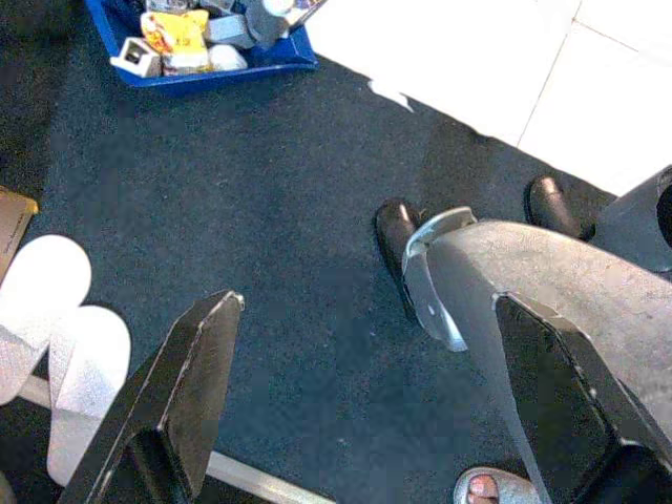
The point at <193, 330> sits 0.083 m from the camera.
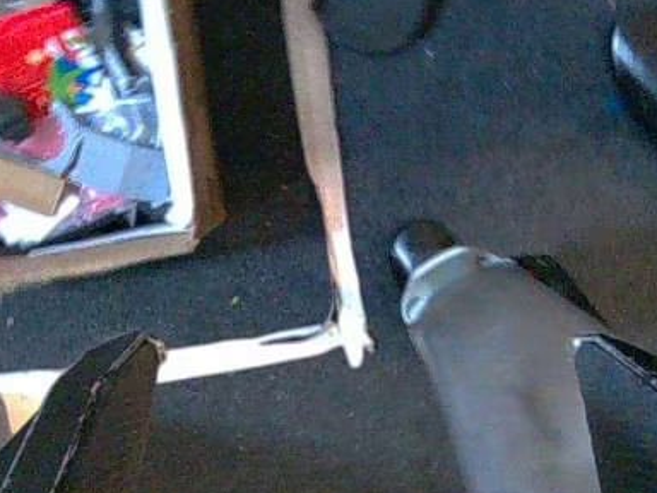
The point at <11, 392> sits 0.689 m from the camera.
